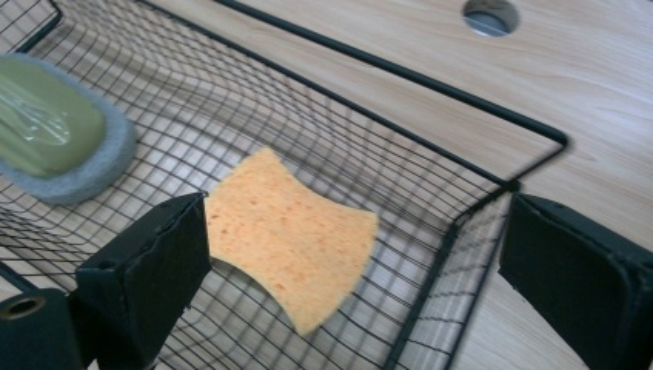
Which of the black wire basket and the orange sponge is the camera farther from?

the black wire basket

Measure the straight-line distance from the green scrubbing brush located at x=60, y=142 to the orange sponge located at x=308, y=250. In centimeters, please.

16.9 cm

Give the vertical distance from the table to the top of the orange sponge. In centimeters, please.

3.3 cm

